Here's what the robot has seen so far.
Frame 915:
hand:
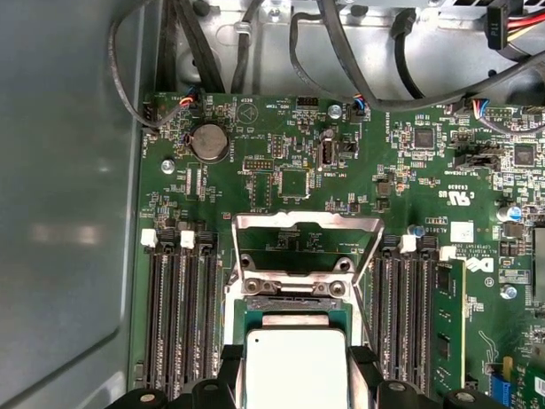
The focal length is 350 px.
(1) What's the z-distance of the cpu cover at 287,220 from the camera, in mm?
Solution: about 195 millimeters
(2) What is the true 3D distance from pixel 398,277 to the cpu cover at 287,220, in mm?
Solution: about 69 millimeters
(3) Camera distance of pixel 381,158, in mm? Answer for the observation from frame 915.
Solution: about 202 millimeters
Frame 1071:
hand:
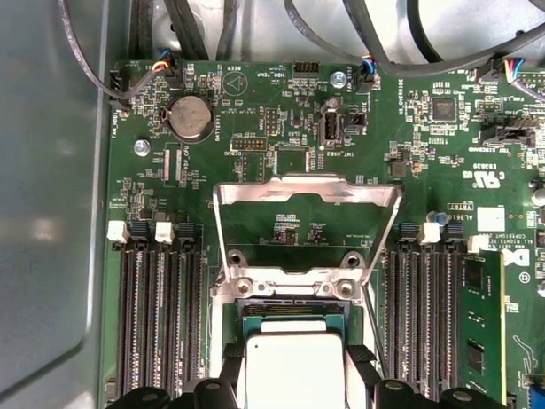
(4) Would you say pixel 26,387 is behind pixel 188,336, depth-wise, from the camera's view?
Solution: no
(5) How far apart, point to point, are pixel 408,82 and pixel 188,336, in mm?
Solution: about 162 millimeters
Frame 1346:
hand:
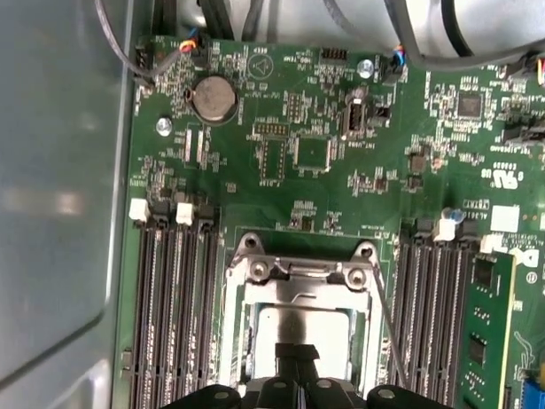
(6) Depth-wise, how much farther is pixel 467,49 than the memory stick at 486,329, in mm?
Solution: about 23 millimeters
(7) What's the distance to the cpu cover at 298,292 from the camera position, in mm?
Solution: about 165 millimeters
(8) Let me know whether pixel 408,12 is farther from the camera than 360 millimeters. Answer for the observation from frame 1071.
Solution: no
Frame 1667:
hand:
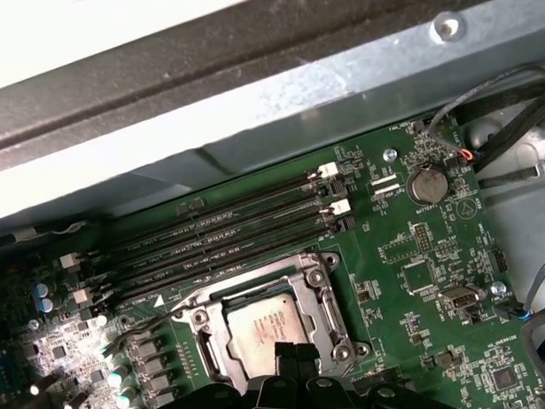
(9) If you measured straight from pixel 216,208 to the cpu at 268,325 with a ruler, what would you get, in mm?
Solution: about 72 millimeters
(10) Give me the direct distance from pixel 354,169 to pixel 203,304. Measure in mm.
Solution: about 116 millimeters
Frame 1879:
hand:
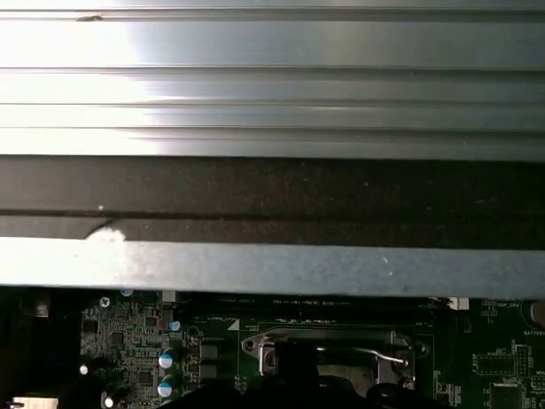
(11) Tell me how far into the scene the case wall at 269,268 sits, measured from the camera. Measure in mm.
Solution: about 48 millimeters
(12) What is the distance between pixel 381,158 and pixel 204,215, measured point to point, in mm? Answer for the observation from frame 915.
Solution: about 107 millimeters
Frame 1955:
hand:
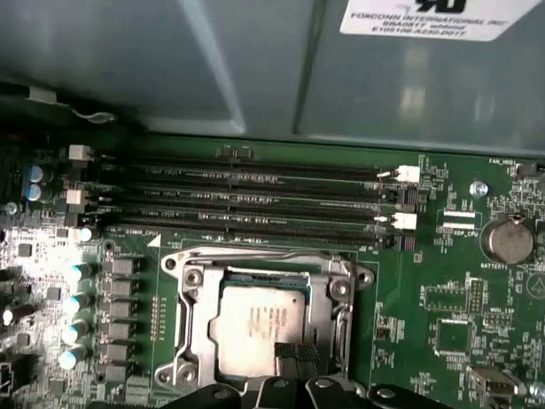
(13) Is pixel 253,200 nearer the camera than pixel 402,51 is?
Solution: no
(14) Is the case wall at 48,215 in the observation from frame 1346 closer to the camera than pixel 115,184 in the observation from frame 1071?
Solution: yes
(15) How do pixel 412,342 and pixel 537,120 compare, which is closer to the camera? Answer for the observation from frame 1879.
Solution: pixel 412,342
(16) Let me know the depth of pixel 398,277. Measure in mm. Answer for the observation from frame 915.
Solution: about 193 millimeters
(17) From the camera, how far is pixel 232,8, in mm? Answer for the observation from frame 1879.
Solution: about 217 millimeters
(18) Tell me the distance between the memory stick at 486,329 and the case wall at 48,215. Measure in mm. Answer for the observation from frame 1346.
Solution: about 178 millimeters
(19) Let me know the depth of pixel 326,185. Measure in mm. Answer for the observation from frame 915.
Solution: about 201 millimeters
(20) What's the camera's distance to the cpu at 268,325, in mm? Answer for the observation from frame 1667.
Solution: about 196 millimeters
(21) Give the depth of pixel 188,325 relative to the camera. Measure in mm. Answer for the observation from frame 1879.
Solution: about 193 millimeters
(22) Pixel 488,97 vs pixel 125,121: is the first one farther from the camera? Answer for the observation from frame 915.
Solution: yes
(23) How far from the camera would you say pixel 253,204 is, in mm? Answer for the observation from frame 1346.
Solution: about 170 millimeters
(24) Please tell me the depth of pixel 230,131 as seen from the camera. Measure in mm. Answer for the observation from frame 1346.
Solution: about 170 millimeters
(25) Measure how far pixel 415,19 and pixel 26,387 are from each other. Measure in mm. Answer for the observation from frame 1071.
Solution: about 230 millimeters
